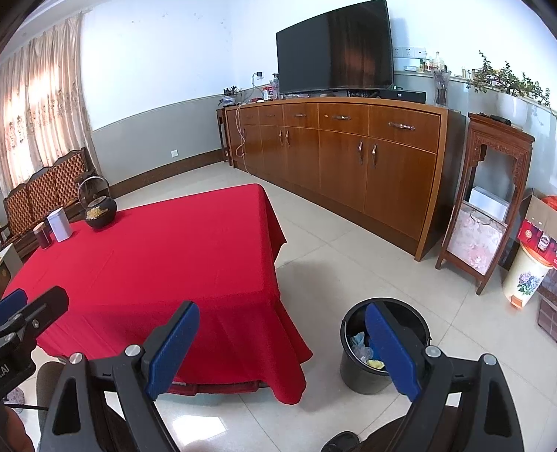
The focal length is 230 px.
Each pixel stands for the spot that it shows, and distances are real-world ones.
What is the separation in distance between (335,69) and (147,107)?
2.26m

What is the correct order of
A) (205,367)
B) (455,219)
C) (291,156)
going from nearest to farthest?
(205,367) → (455,219) → (291,156)

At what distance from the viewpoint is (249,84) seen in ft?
8.06

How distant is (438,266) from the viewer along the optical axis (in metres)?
0.92

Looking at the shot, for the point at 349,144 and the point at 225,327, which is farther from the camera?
the point at 349,144

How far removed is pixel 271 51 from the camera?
1924 mm

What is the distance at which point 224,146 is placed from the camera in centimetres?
290.0

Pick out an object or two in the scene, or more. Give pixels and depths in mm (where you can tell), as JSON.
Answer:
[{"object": "wooden stand", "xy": [486, 207]}, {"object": "kettle", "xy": [100, 211], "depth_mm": 633}, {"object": "bin", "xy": [357, 370]}, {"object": "sideboard", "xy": [338, 152], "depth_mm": 1255}]

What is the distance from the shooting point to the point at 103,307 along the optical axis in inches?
13.53

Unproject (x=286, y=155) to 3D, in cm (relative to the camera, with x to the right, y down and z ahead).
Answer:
(6.2, -54.9, 170.7)

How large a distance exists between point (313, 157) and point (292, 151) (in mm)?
222

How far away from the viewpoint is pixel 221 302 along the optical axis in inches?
13.89

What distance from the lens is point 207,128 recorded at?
277.4 centimetres

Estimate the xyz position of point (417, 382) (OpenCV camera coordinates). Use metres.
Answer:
(0.051, 0.056, 0.056)

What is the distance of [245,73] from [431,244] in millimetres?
2782

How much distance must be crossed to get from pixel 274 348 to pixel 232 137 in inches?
95.32

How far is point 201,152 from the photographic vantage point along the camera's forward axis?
2884 mm

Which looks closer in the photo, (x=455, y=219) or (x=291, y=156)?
(x=455, y=219)
